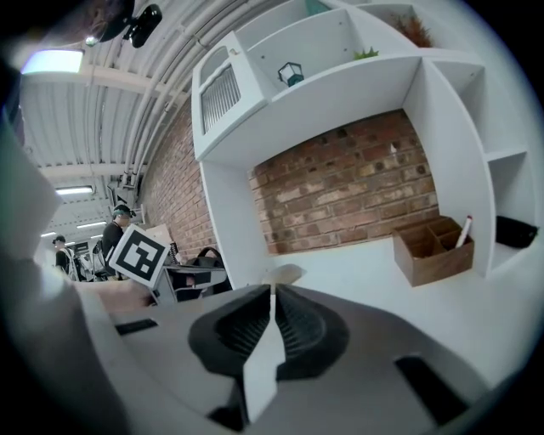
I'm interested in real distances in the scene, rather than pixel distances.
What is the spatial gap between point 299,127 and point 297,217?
36.2 centimetres

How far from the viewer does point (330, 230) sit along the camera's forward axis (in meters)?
0.510

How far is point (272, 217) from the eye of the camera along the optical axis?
63.5cm

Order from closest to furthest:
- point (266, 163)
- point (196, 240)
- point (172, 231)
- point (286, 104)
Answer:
point (286, 104) < point (266, 163) < point (196, 240) < point (172, 231)

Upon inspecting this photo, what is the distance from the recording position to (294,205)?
573 mm

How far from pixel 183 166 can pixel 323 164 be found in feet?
3.962

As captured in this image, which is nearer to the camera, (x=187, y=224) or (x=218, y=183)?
(x=218, y=183)

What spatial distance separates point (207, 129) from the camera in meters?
0.346

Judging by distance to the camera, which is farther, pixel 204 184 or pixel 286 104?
pixel 204 184

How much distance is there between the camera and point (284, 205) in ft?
1.957

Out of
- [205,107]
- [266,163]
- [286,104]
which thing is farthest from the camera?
[266,163]

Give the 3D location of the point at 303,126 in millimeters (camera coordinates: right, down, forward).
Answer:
(97, -294, 355)

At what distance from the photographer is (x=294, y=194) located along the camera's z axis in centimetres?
56.7

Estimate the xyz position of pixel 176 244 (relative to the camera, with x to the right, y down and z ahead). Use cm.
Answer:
(-113.6, 31.2, 129.8)

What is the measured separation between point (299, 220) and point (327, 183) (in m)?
0.198

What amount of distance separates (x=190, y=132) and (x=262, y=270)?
1.289 metres

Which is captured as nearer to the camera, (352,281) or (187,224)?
(352,281)

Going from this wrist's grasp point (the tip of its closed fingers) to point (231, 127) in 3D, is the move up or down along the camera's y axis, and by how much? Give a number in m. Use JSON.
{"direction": "up", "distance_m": 0.295}

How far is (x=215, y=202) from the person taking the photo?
0.405 meters

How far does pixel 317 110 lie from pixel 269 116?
0.451 ft

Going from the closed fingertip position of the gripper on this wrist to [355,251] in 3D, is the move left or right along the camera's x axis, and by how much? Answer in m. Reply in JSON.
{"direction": "right", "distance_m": 0.303}

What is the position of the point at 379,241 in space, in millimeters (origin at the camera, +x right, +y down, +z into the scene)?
(362, 81, 358)

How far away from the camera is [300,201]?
0.558m

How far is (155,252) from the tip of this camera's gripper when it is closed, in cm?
15.2

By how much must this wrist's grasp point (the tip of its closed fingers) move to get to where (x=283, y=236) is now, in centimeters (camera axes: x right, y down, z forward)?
(6.0, 3.8, 51.2)

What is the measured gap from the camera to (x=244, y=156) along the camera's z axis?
462 millimetres

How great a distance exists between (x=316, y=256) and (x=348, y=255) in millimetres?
123
